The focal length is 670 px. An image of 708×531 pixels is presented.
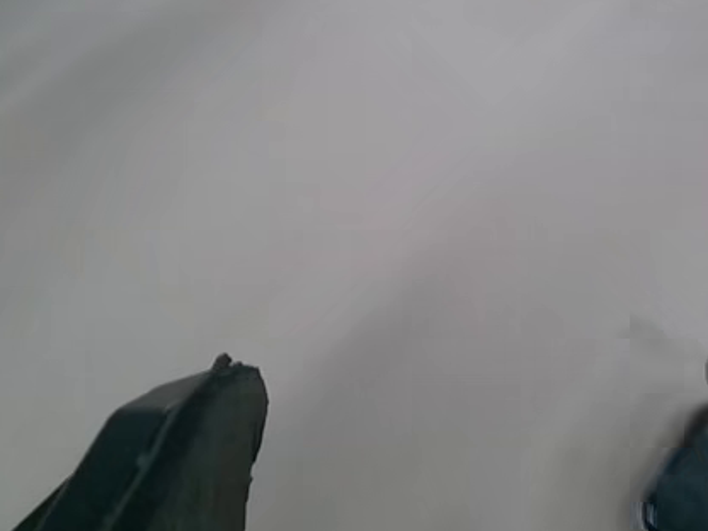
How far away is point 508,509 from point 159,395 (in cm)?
8.0

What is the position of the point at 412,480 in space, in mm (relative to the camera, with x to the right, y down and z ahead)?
(12, 44, 133)

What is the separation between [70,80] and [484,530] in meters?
0.19

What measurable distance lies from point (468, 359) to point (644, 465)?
1.70 inches

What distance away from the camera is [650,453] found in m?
0.13

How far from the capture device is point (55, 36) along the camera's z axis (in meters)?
0.24

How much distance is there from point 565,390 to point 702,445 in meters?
0.03

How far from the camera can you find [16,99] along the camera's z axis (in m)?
0.23

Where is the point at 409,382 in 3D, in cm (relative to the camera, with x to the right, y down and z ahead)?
(1.2, 2.6, 14.7)

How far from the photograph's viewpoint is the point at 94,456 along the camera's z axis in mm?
67

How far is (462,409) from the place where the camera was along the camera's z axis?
5.60 inches

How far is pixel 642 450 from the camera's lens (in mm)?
132

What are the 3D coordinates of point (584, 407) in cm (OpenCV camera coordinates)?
(5.0, 3.1, 13.9)

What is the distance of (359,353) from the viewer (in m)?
0.15

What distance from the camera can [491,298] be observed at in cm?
15.8

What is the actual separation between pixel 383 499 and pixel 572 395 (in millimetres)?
47

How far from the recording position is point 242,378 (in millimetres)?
97
